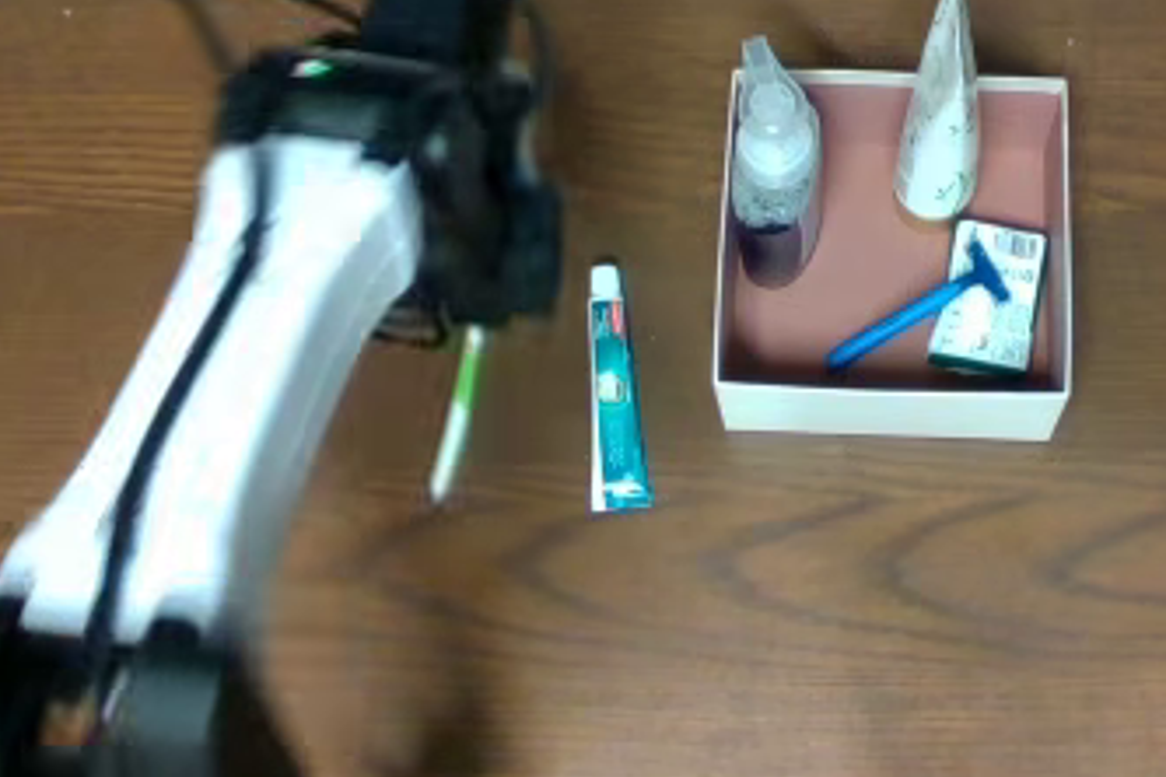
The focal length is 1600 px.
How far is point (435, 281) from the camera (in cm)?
68.8
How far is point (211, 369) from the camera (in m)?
0.481
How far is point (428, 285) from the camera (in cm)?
69.2
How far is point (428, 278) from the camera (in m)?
0.687
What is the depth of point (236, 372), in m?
0.482
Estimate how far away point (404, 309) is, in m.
0.736
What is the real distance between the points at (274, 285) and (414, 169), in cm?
7.8
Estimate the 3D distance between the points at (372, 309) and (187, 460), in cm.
10.3
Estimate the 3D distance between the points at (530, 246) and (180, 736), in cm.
35.4
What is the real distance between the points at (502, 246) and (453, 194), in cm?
13.6
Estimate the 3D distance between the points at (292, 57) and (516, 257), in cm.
18.2
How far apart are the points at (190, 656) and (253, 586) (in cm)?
5.4
